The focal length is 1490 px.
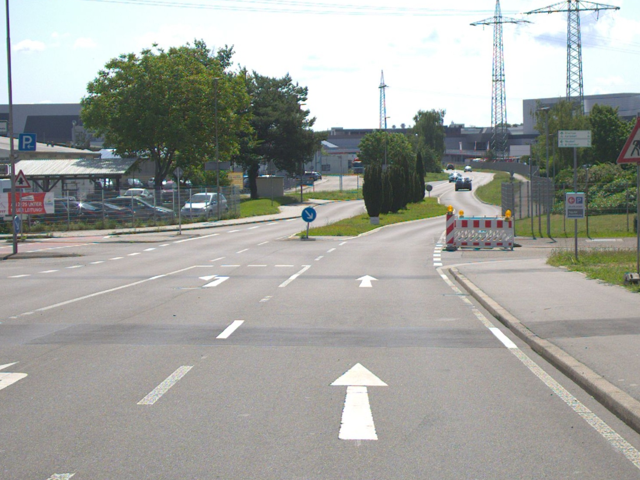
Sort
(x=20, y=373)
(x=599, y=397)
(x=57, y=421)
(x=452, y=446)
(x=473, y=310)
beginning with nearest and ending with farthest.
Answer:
(x=452, y=446)
(x=57, y=421)
(x=599, y=397)
(x=20, y=373)
(x=473, y=310)

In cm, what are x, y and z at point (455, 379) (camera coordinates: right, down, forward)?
(126, 130, 1389)

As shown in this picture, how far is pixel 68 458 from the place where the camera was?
929 centimetres

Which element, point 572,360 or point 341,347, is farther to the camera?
point 341,347

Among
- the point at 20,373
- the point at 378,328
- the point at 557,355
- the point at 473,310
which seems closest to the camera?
the point at 20,373

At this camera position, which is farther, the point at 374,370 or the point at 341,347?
the point at 341,347

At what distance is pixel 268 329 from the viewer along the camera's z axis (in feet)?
62.0

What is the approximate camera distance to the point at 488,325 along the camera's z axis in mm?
20086

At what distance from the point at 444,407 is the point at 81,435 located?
9.97 ft

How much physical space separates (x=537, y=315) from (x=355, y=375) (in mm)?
7080

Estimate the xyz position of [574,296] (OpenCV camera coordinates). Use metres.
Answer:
(4.14, 0.91, 24.20)

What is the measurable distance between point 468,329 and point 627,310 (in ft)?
8.13

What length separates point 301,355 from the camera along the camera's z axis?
15.9m

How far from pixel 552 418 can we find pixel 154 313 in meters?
11.9

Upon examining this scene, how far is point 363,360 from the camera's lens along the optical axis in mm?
15416

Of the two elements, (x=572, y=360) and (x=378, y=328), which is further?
(x=378, y=328)

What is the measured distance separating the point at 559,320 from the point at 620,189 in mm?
52073

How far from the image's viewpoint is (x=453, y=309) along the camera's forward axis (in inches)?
913

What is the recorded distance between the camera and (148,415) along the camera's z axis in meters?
11.1

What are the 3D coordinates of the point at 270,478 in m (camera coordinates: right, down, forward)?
(-0.28, 1.37, 8.63)

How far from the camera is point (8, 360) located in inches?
600

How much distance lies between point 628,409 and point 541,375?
9.54ft

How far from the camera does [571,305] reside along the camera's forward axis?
2205cm
